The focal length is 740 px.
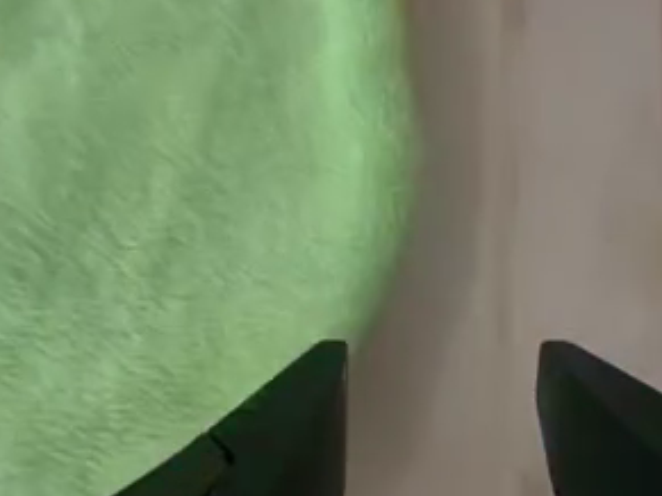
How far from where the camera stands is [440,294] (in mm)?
180

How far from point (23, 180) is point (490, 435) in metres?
0.129

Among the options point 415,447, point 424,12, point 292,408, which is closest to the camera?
point 292,408

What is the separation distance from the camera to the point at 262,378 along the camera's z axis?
0.580 ft

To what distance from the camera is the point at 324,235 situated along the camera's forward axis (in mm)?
182

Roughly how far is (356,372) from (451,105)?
7.2cm

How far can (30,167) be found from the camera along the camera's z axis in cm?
18.6

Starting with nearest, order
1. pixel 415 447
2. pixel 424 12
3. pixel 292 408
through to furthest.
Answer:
1. pixel 292 408
2. pixel 415 447
3. pixel 424 12

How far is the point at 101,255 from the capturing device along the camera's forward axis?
182 millimetres

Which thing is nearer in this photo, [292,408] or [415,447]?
[292,408]

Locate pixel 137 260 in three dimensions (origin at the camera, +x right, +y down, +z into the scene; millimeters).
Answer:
(-46, 3, 182)

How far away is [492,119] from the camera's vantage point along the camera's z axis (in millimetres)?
188

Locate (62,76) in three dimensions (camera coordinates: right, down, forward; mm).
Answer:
(-67, -43, 190)

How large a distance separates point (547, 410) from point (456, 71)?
0.375ft

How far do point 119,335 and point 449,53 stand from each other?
4.29 inches

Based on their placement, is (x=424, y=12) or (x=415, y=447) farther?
(x=424, y=12)

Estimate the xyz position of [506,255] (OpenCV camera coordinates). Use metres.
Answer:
(0.044, 0.002, 0.181)

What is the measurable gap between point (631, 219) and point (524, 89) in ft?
0.142

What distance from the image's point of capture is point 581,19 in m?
0.193

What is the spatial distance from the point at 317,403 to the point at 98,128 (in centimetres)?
12.8

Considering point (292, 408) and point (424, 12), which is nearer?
point (292, 408)

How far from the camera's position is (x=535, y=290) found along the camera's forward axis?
0.180m

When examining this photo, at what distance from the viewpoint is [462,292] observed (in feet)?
0.590
